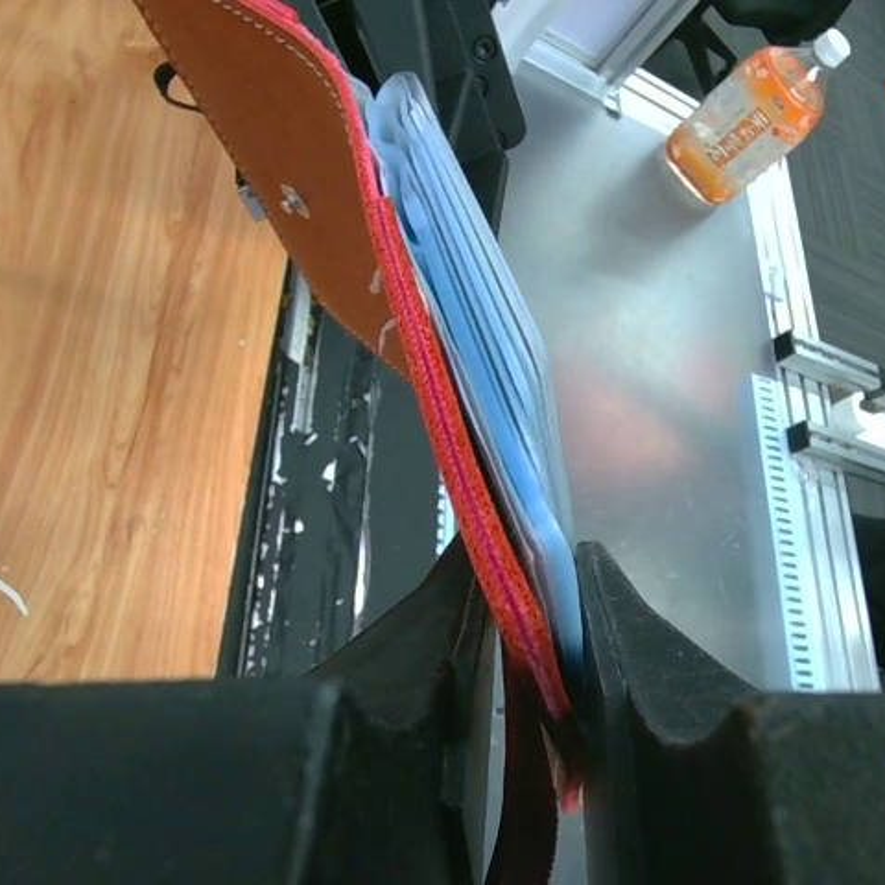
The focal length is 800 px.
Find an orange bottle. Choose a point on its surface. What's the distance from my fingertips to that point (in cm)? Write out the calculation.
Where the fingertips would meet: at (543, 550), depth ≈ 14.9 cm
Orange bottle: at (753, 120), depth ≈ 78.9 cm
Forward = object depth − fingertip depth = 78.9 − 14.9 = 64.0 cm
Right of the fingertips ≈ 20.6 cm
Down from the fingertips ≈ -34.7 cm
Distance = √(forward² + right² + down²) = √(64.0² + 20.6² + (-34.7)²) = 75.7 cm
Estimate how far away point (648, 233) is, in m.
0.815
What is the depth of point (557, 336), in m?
0.688
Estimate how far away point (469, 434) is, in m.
0.108
